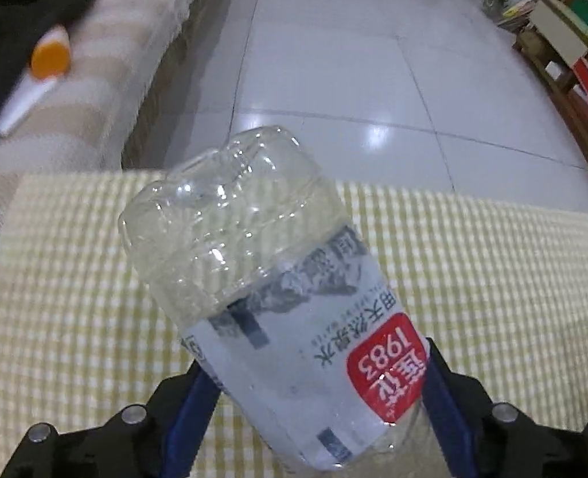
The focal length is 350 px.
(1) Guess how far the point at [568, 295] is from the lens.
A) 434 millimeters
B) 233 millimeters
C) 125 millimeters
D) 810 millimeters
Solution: B) 233 millimeters
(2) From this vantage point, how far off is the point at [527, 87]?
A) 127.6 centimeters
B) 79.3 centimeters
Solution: A) 127.6 centimeters
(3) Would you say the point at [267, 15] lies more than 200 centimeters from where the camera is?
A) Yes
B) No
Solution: B) No
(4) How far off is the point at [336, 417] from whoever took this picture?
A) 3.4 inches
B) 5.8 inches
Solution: A) 3.4 inches
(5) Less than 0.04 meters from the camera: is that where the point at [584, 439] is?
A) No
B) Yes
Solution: A) No
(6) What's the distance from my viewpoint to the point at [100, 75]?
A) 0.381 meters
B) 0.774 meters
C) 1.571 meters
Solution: A) 0.381 meters
